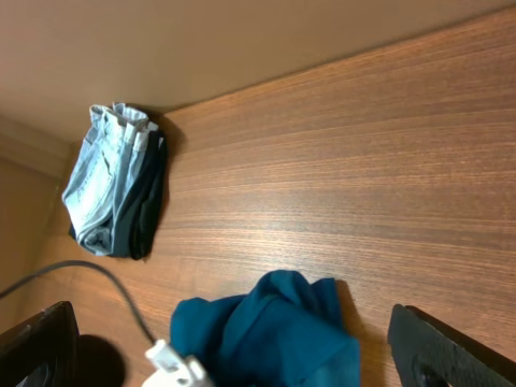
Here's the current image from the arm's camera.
Prompt: Gripper needs to go left or right to reach the blue cloth seen at (267, 338)?
Response: right

Prompt: Please tell me if, in the camera image, the end effector must shift up or down to be aimed at the blue cloth seen at (267, 338).
Response: down

Prompt: How much reach is still needed along the approach axis to get level with the blue cloth seen at (267, 338)?
Response: 18.1 centimetres

